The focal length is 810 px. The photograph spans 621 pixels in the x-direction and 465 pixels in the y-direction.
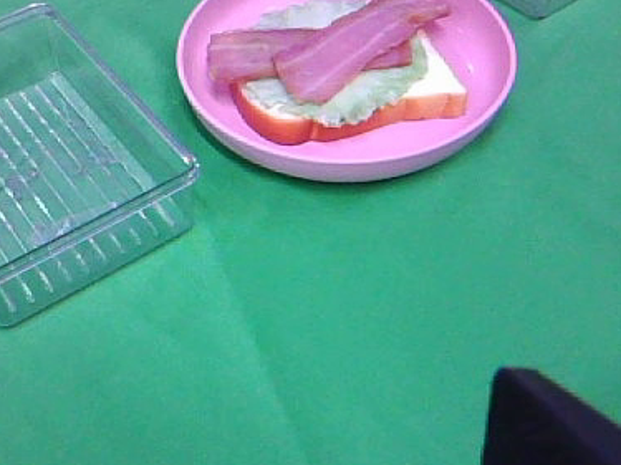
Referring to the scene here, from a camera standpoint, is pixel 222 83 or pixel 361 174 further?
pixel 222 83

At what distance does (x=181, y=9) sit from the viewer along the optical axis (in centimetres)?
59.3

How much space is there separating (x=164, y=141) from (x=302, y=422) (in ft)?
0.55

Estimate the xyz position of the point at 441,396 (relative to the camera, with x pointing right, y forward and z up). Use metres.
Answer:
(0.062, 0.402, -0.078)

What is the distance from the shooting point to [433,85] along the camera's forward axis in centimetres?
50.8

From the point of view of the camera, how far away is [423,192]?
48.3cm

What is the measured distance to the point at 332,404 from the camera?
39.6 centimetres

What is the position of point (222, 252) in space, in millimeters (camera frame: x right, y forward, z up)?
(-49, 452, -11)

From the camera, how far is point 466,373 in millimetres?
410

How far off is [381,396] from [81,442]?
14.4 centimetres

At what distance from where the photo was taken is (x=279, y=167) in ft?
1.56

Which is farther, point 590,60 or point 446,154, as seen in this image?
point 590,60

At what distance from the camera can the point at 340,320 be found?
1.399 ft

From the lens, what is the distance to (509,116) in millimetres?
526

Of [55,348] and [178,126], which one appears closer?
[55,348]

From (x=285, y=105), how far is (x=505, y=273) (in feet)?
0.53

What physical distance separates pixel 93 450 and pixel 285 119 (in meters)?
0.22

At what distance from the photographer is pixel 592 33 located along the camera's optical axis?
1.901 ft

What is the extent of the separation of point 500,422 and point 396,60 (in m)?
0.42

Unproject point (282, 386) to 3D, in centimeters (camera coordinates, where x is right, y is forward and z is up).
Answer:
(-1.4, 40.1, -7.5)

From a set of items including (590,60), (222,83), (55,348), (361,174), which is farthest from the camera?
(590,60)

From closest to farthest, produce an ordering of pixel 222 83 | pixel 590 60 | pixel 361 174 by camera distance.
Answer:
pixel 361 174
pixel 222 83
pixel 590 60

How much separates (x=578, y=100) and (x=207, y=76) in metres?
0.23
